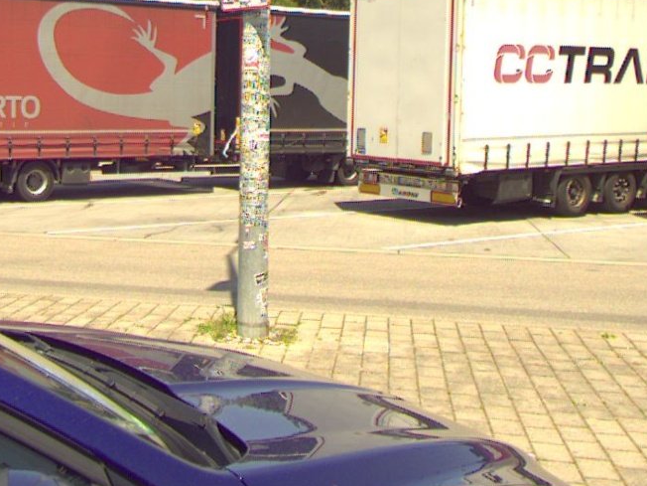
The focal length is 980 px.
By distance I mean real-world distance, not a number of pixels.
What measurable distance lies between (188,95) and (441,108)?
6397 mm

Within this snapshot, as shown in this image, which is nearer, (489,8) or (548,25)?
(489,8)

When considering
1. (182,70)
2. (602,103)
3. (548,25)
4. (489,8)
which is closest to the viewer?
(489,8)

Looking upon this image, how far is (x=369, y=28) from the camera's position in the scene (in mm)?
17608

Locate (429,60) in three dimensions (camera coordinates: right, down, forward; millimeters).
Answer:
(1678, -2910, 16638)

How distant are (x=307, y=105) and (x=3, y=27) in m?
7.61

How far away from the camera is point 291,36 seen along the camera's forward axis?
22237 mm

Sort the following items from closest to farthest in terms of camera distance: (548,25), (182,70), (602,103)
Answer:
(548,25), (602,103), (182,70)

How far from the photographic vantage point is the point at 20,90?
59.0ft

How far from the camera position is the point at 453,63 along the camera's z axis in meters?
16.4

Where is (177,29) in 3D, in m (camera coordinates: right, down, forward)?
(-3.06, -4.30, 20.18)

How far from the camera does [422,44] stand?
16.7 metres

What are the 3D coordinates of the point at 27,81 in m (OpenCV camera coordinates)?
(-5.69, -2.95, 18.05)

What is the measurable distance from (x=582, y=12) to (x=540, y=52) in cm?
126

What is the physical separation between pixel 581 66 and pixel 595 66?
42 centimetres

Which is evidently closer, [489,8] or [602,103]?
[489,8]

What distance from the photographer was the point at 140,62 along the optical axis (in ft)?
64.5

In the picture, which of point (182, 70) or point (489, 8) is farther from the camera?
point (182, 70)

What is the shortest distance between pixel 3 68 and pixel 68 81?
1.40 m

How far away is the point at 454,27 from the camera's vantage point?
1634cm

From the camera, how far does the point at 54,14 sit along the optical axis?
1821 centimetres

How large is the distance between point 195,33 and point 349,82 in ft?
13.9

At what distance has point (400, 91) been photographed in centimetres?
1720
